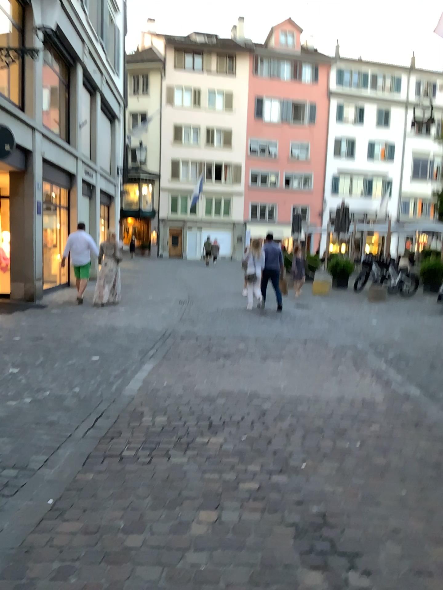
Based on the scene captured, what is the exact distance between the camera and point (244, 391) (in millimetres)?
4543

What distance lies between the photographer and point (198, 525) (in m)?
2.40

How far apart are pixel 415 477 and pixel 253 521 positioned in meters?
1.19

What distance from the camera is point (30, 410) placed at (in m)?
4.03

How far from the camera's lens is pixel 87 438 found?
3.52 meters

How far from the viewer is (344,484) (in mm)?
2836

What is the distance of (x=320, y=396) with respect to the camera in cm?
431

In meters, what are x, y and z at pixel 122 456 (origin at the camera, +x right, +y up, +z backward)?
(-0.64, -1.09, -3.20)

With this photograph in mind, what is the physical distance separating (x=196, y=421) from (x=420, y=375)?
226 cm

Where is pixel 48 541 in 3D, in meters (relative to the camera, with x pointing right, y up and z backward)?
(-0.79, -1.17, -2.27)

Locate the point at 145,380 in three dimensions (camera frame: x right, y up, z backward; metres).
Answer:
(-0.76, -0.93, -4.99)

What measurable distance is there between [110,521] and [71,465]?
76cm

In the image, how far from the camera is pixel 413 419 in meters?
3.80

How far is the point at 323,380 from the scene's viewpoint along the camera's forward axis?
4781mm

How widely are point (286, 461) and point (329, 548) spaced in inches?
35.4

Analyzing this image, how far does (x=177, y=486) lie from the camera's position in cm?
280
